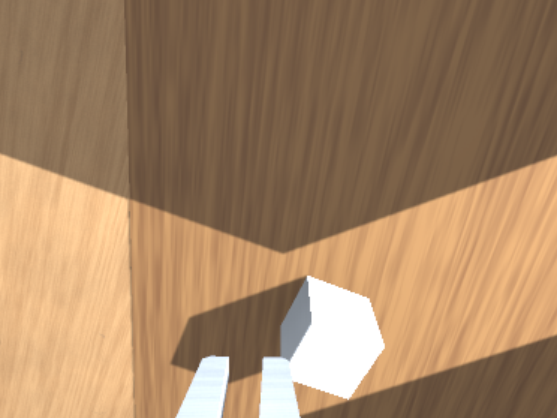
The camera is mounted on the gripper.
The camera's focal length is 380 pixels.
**From where this photo was taken, how far away is the block at (330, 337), in cm? Number only.**
15.6

**From where this photo was taken, how far away is the surface at (367, 162), in cm? Number only.**
16.0

**From where this photo was taken, how far away is the surface at (59, 292), in cm? Number only.**
19.0

